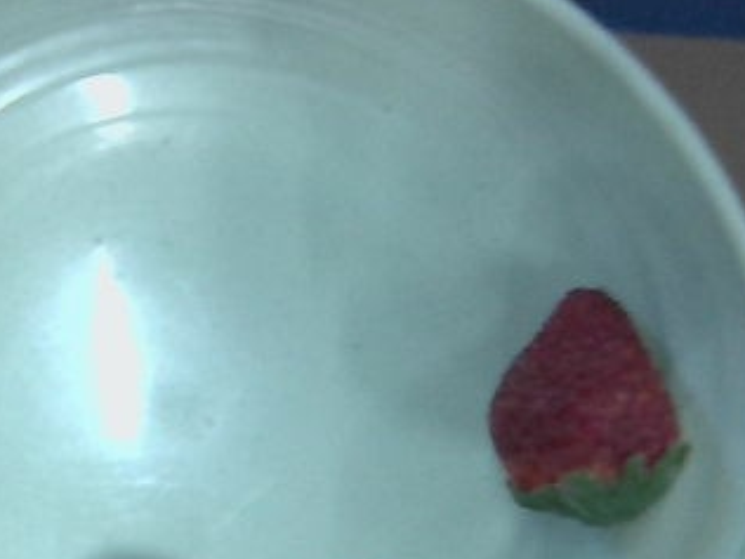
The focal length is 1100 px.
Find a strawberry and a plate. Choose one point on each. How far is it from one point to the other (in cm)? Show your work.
Strawberry: pixel (588, 442), depth: about 17.5 cm
Plate: pixel (111, 237), depth: about 19.2 cm
Gap across the image: about 8.5 cm
Depth gap = 19.2 - 17.5 = 1.7 cm
Straight-line distance = sqrt(gap across the image^2 + depth gap^2) = sqrt(8.5^2 + 1.7^2) = 8.7 cm
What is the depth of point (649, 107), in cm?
15.6
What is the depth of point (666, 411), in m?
0.180
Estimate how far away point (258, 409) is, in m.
0.208
